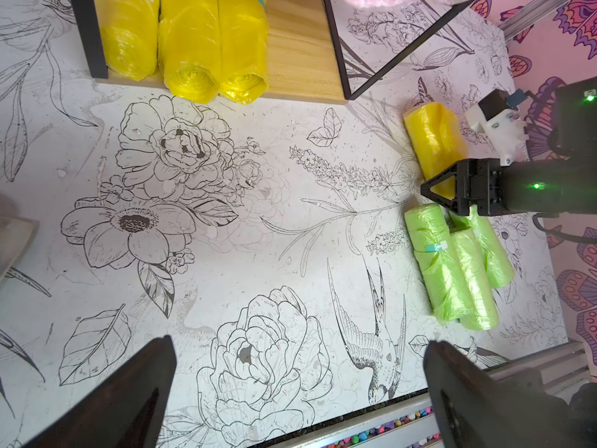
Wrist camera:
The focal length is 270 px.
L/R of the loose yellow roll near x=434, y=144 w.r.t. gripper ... right
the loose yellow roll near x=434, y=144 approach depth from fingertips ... 0.335 meters
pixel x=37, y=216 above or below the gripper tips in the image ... above
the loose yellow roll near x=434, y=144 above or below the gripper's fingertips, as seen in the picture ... above
